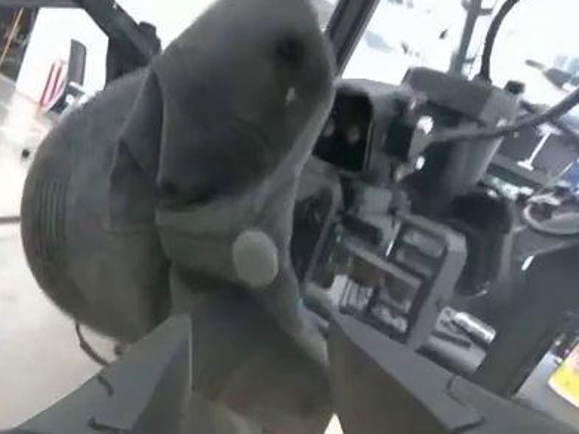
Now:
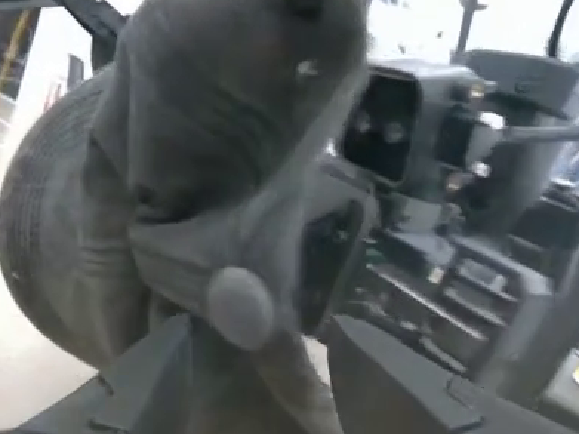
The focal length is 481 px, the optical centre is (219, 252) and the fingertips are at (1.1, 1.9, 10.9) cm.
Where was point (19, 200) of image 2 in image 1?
[44, 195]
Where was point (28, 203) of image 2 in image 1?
[53, 198]
